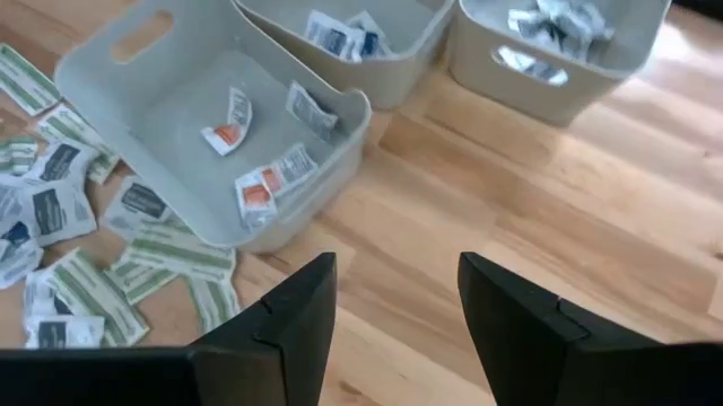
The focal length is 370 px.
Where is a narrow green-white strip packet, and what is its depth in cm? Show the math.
Location: (215, 297)
Opposite edges: (196, 305), (235, 291)
Size in the image = sqrt((235 - 196)^2 + (305 - 291)^2) = 41 px
True size: about 3.1 cm
Depth = focal length * true size / size in the image = 370 * 3.1 / 41 = 28.0 cm
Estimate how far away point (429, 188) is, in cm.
30.7
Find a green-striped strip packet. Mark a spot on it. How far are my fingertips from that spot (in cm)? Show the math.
Where the fingertips would meet: pixel (403, 264), depth: about 10.9 cm
Green-striped strip packet: pixel (139, 280), depth: about 28.2 cm
Forward = object depth - fingertip depth = 28.2 - 10.9 = 17.3 cm
Right of the fingertips: about -18.9 cm
Down from the fingertips: about 4.2 cm
Straight-line distance = sqrt(forward^2 + right^2 + down^2) = sqrt(17.3^2 + (-18.9)^2 + 4.2^2) = 26.0 cm
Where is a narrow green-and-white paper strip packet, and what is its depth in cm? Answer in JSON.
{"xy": [86, 291], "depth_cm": 27.7}
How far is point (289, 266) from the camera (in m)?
0.288
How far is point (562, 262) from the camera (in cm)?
28.7
